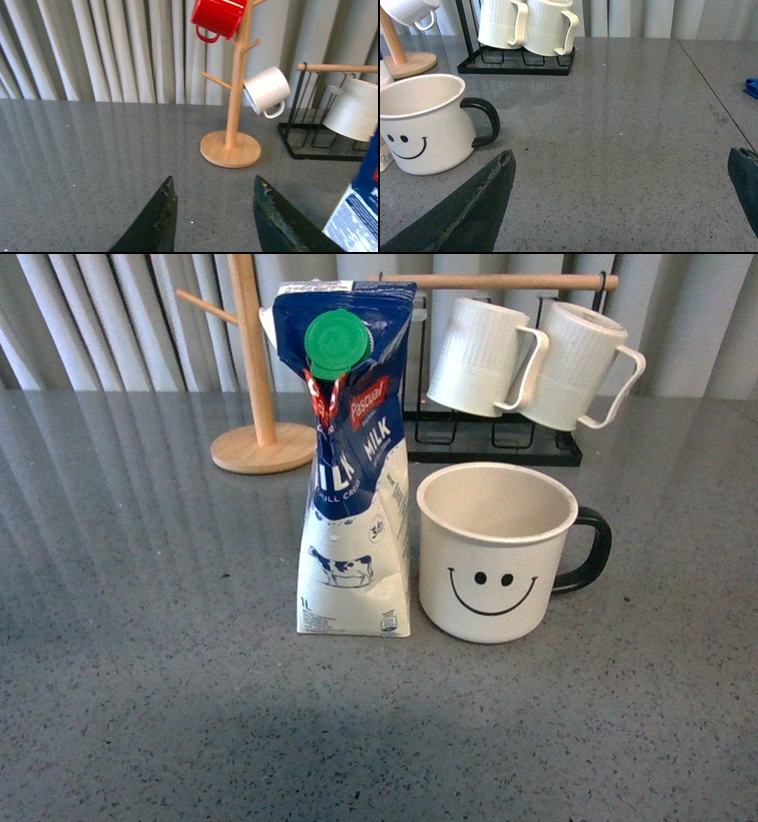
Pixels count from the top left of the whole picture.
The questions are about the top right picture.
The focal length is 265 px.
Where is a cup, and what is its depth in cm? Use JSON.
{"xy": [423, 122], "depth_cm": 26.2}
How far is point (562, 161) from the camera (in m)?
0.319
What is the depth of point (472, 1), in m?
0.663
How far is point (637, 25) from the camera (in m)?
0.754
